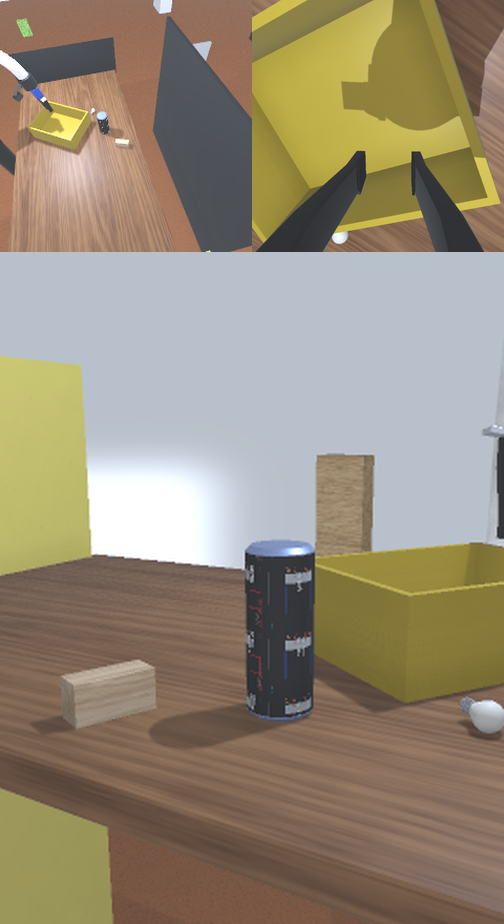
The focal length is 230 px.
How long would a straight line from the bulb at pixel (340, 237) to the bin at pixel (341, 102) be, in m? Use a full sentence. The Euclidean distance from the bulb at pixel (340, 237) to the bin at pixel (341, 102) measures 0.197 meters.
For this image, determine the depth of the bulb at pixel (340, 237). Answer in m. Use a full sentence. The distance from the camera to the bulb at pixel (340, 237) is 0.339 meters.
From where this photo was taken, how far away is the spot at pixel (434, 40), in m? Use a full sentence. Seen from the camera, the spot at pixel (434, 40) lies at a depth of 0.141 meters.
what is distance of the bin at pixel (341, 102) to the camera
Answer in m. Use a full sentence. The z-distance from the camera to the bin at pixel (341, 102) is 0.274 meters.
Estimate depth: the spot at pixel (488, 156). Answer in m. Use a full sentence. The camera sees the spot at pixel (488, 156) at a depth of 0.254 meters.
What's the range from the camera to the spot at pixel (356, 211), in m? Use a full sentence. Measured from the camera, the spot at pixel (356, 211) is 0.238 meters away.
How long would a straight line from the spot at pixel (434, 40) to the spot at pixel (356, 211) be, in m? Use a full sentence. In the real scene, the spot at pixel (434, 40) and the spot at pixel (356, 211) are separated by 0.178 meters, point to point.
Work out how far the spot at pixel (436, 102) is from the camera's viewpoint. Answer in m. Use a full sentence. From the viewpoint of this photo, the spot at pixel (436, 102) is 0.243 meters away.
